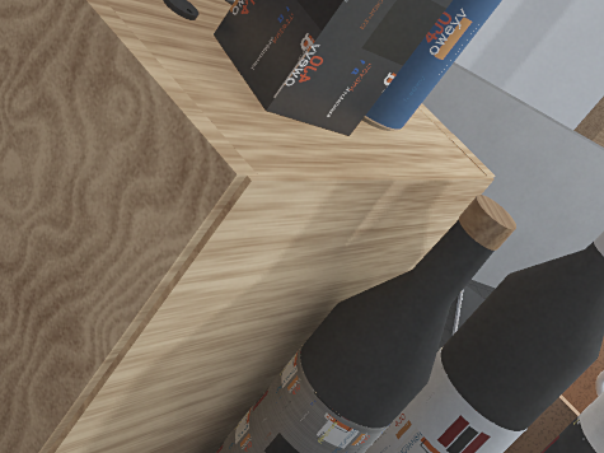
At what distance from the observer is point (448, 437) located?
64.6cm

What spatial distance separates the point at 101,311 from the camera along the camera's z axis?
443 mm

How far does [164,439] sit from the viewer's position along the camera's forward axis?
573 mm

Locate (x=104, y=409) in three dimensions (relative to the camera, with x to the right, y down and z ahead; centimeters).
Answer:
(-10.2, 9.5, 47.8)

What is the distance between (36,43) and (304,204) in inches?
6.17

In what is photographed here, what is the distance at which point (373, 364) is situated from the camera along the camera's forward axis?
0.53 metres

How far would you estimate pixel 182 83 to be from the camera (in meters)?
0.43

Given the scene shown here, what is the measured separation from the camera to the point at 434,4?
18.32 inches

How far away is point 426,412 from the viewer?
2.148 ft

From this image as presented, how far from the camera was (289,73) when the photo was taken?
457 mm

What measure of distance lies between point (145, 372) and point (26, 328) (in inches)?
2.53

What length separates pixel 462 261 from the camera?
514mm

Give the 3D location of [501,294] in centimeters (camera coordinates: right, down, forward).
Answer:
(14.3, 4.9, 62.9)

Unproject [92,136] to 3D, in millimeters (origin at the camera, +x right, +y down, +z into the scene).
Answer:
(-100, -43, 441)
